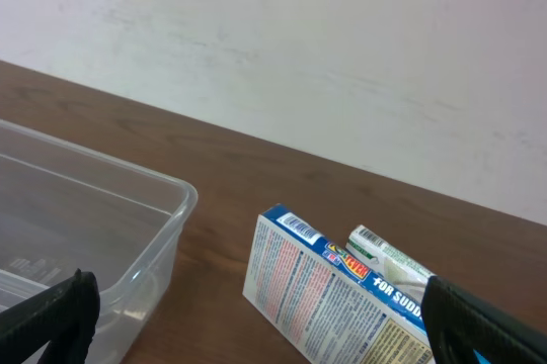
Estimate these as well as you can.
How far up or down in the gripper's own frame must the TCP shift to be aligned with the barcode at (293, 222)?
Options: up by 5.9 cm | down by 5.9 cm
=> down by 5.9 cm
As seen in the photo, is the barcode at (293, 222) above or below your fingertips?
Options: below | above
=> above
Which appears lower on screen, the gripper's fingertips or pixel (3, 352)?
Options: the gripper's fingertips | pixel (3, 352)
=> pixel (3, 352)
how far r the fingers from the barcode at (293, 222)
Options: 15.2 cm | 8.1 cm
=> 15.2 cm
